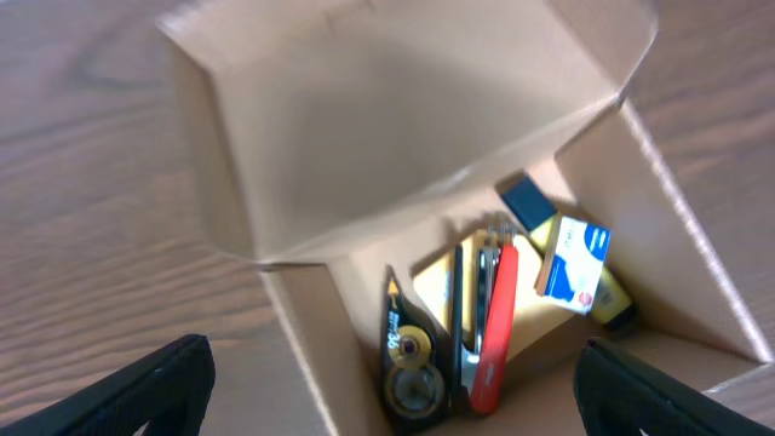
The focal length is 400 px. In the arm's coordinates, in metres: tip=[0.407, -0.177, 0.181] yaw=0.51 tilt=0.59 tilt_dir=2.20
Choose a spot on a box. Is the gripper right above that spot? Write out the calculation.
Box: pixel (367, 108)
Spot straight below the gripper: (409, 300)
Gap right in the picture ≈ -0.020 m
Gap up in the picture ≈ 0.106 m
Picture right, in the arm's axes = (cos(yaw), sin(yaw)) = (cos(0.51), sin(0.51)) = (0.873, 0.488)
Picture up, in the arm's axes = (-sin(yaw), cos(yaw)) = (-0.488, 0.873)
Move = gap right × picture right + gap up × picture up = -0.020 × (0.873, 0.488) + 0.106 × (-0.488, 0.873) = (-0.069, 0.083) m
Goal = tip + move = (0.407, -0.177) + (-0.069, 0.083) = (0.338, -0.094) m
Length of the move = √((-0.069)² + 0.083²) = 0.108 m
Lined up (within 0.02 m)? 0.108 ≥ 0.02, so no
